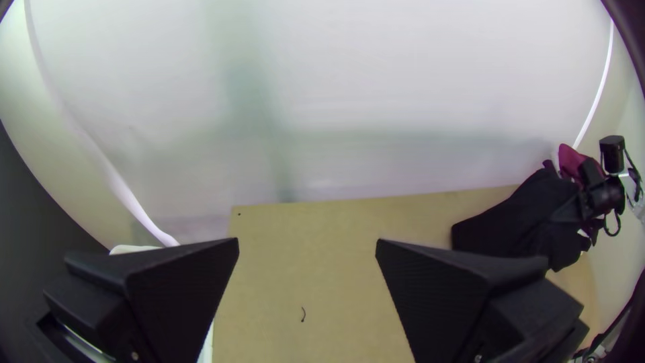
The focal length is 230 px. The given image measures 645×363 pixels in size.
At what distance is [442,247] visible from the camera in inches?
18.13

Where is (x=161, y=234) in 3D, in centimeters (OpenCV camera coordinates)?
(-57.8, 19.3, 78.2)

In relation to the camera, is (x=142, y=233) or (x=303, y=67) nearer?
(x=303, y=67)

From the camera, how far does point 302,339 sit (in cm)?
37.1

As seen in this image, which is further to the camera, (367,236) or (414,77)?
(367,236)

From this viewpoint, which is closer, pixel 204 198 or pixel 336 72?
pixel 336 72

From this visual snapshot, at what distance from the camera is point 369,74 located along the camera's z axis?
1.360ft

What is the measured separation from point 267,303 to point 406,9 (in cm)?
63.1

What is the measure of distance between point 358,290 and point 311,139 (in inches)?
13.88

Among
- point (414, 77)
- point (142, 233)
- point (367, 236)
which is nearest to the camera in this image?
point (414, 77)

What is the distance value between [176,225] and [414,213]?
2.571 ft

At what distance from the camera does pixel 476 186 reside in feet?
2.19

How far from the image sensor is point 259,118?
481 mm

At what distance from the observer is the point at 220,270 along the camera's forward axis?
0.284ft

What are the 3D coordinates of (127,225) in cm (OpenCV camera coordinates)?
(-71.7, 16.0, 72.0)

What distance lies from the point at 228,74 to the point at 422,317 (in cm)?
46.0

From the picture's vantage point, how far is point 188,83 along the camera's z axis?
387 millimetres

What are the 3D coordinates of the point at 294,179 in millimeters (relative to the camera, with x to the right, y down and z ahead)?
(-32, -16, 633)

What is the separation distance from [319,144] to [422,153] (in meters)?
0.29

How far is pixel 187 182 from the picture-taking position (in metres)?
0.60

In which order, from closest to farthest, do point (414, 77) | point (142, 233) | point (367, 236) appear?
point (414, 77), point (367, 236), point (142, 233)

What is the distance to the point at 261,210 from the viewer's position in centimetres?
58.0

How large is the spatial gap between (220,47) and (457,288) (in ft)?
1.49
